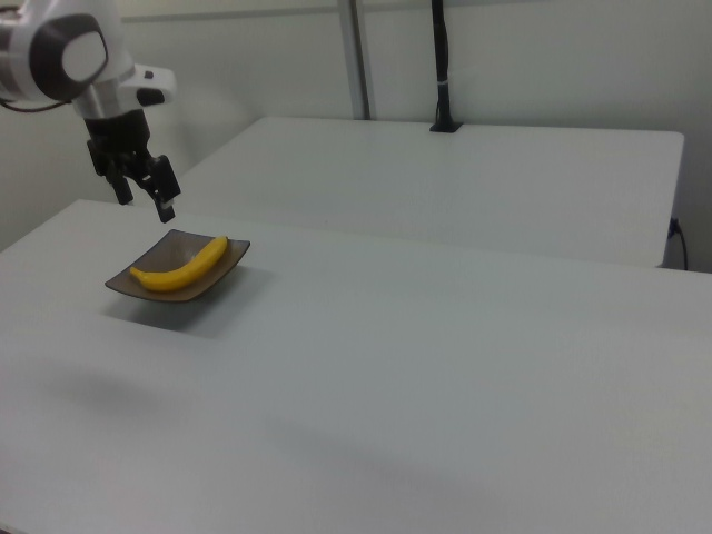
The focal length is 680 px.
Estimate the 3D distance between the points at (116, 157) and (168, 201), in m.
0.092
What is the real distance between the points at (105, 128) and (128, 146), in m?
0.036
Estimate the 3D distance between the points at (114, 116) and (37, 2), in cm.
16.8
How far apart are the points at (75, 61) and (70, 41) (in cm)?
2.1
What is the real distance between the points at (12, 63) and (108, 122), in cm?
16.0
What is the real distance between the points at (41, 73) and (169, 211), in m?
0.274
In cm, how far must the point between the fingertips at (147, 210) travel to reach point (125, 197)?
4.5
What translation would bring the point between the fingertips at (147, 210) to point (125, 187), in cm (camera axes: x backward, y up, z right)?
-0.9, 3.5, -3.5
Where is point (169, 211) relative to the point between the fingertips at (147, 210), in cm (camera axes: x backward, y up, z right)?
3.9, -0.5, 4.3
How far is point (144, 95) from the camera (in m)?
0.846
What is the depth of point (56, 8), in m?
0.728
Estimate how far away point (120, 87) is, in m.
0.830
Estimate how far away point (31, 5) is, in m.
0.721
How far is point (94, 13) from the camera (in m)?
0.773
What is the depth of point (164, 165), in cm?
89.6
